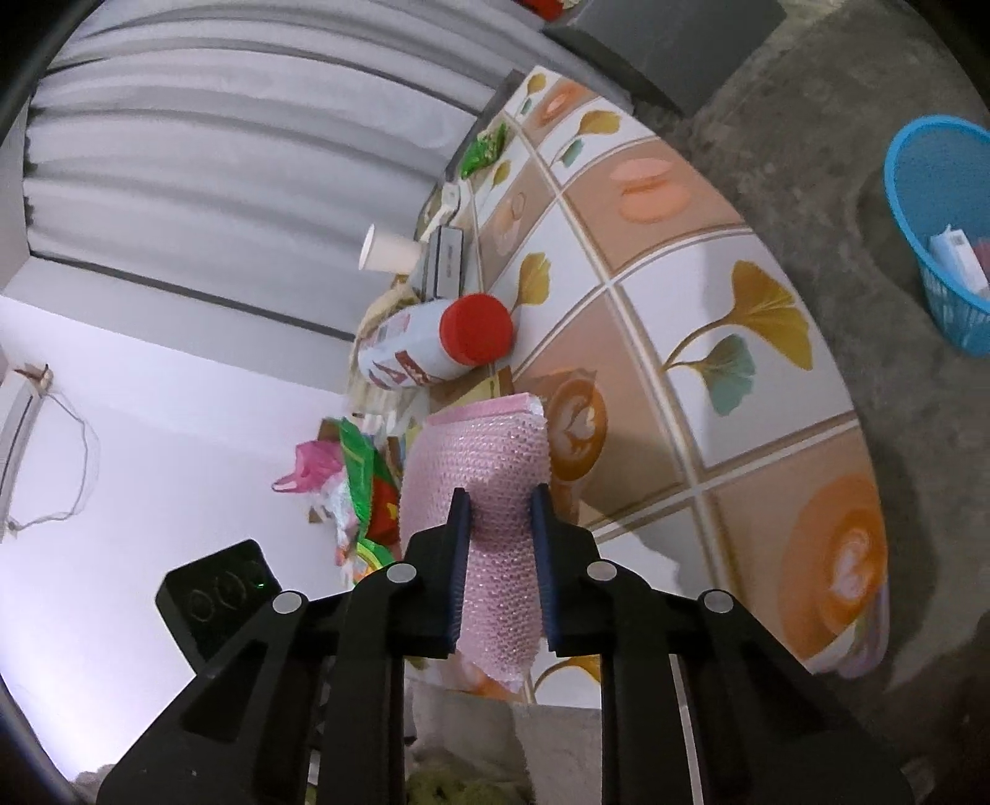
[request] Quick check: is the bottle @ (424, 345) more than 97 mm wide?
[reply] No
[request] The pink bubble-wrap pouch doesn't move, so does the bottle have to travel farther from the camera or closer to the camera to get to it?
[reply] Closer
